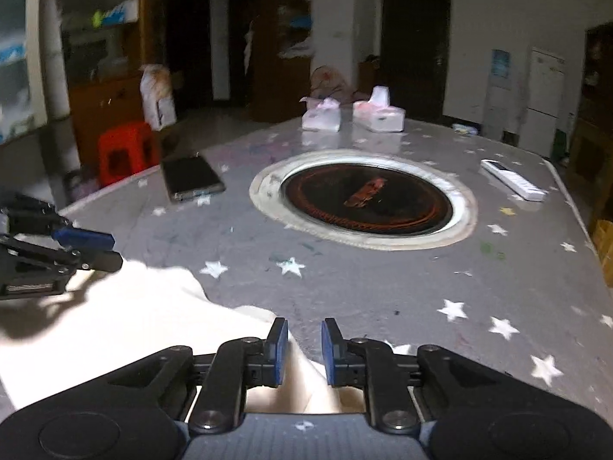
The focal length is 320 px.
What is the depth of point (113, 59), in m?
1.738
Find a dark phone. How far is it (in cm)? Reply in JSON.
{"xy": [190, 177], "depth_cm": 43.4}
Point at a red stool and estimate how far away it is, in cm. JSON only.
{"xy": [127, 150], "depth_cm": 167.6}
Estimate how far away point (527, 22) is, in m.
2.733
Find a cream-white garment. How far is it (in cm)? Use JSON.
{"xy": [48, 345], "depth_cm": 16.0}
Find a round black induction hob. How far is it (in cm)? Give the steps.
Pixel: (365, 199)
Opposite edges: (282, 184), (452, 213)
Size in pixels = √((452 - 282)² + (213 - 184)²) = 172 px
Actual size ≈ 22.7 cm
Depth = focal length × actual size / size in pixels = 320 × 22.7 / 172 = 42.2 cm
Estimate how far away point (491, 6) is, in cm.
291.7
